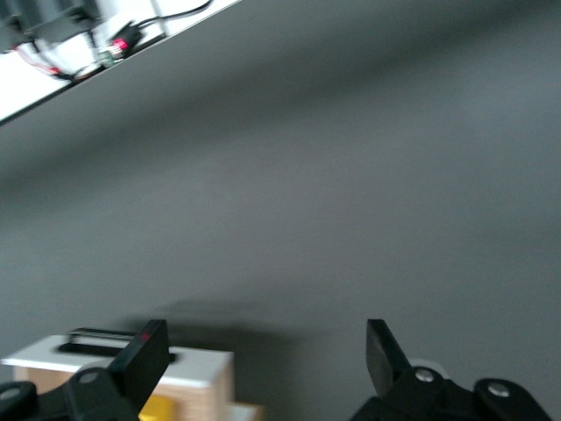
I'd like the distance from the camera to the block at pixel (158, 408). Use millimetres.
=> 517 millimetres.
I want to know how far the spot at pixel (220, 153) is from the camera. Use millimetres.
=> 574 millimetres.
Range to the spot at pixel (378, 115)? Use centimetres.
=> 51.8 centimetres.
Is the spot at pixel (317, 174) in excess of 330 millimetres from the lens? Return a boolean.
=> True
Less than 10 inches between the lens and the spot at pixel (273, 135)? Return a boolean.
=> False
